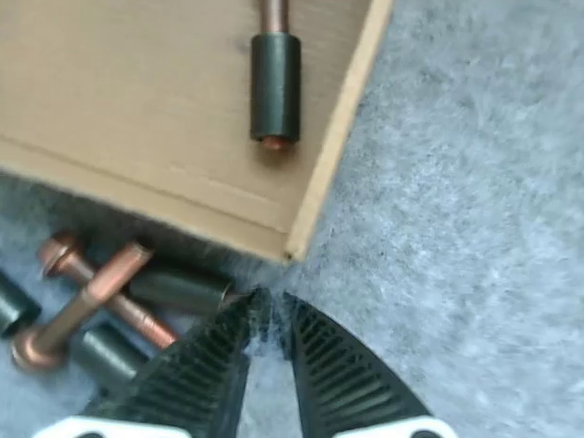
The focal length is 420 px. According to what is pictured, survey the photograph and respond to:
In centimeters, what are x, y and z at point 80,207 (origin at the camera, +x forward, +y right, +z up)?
(16.4, -8.0, 0.4)

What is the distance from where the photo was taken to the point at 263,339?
111 mm

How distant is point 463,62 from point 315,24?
0.053 metres

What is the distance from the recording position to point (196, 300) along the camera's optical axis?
150 millimetres

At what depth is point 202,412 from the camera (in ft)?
0.265

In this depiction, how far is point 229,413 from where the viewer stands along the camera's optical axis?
0.087 metres

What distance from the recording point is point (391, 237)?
0.502ft

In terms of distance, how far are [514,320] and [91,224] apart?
0.526 ft

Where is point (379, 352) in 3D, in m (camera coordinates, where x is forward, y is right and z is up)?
(0.156, 0.033, -0.050)

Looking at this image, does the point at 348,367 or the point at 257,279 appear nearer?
the point at 348,367

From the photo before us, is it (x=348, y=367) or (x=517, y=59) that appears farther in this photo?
(x=517, y=59)

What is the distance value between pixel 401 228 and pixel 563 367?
0.076m

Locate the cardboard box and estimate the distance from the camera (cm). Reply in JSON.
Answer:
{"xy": [339, 126], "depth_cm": 10.3}

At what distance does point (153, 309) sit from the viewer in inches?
6.33

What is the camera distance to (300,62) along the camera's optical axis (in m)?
0.139

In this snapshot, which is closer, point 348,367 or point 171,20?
point 348,367

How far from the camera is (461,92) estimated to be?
14.8cm

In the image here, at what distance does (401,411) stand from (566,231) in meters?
0.105
